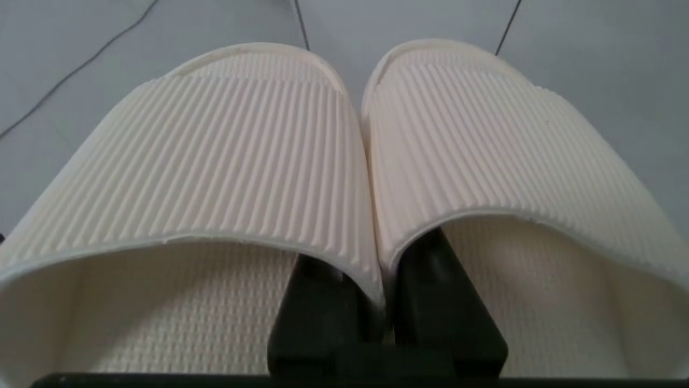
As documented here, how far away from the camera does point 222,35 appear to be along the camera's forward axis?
975 mm

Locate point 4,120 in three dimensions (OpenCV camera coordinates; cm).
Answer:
(-96.9, -20.8, 99.2)

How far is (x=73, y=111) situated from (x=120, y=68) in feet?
0.570

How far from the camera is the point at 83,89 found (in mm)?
984

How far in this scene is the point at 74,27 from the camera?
1.073m

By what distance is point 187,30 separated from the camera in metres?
1.000

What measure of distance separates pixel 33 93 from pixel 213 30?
0.561 m

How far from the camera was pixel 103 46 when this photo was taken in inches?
40.44

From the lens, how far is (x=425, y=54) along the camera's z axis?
169mm

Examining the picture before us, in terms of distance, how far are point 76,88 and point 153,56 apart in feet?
0.788

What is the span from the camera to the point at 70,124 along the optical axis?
952 millimetres

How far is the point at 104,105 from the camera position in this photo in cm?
95.4

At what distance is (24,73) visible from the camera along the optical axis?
40.58 inches

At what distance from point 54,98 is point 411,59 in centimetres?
121.1

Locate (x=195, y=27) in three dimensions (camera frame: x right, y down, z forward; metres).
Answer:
(-0.425, -0.477, 1.001)

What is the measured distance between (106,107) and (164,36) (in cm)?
26.2

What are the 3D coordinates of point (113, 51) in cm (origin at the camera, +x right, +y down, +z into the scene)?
(-67.2, -41.5, 101.5)

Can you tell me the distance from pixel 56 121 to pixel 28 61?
25.7cm
